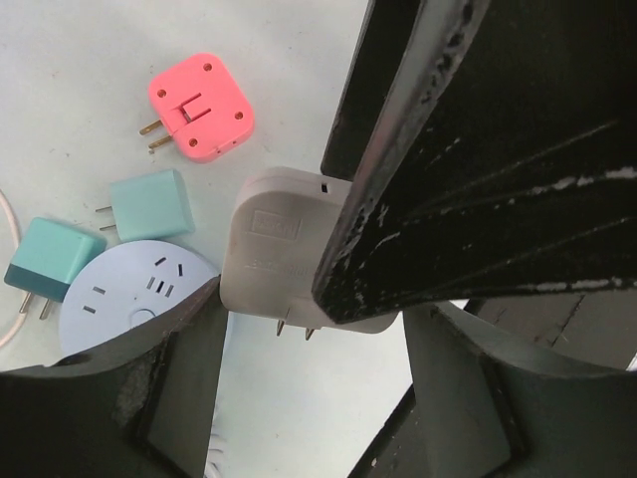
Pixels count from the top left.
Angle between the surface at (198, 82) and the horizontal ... 1°
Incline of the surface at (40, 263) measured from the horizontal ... 3°
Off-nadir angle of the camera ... 6°
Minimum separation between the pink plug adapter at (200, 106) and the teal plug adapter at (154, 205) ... 1.3 centimeters
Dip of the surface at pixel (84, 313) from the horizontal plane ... 4°
